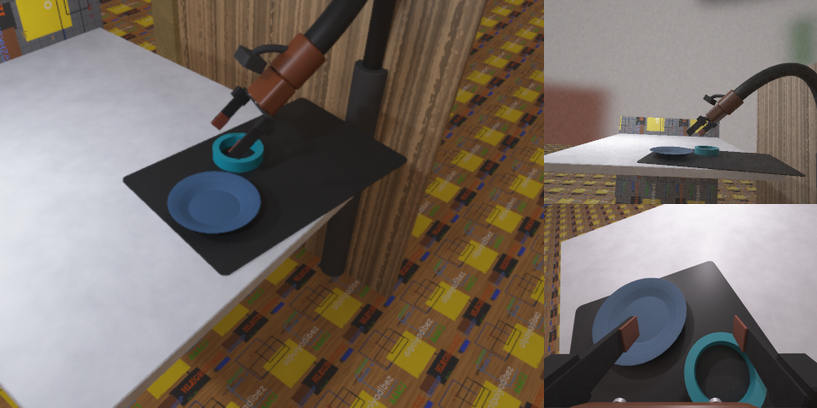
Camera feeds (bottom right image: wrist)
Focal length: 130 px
The Euclidean distance from the gripper fingertips to the plate is 0.116 m.
In the gripper's forward direction, the gap from the tips to the roll of tape measures 0.030 m.
In the photo, the roll of tape is found to the right of the gripper.
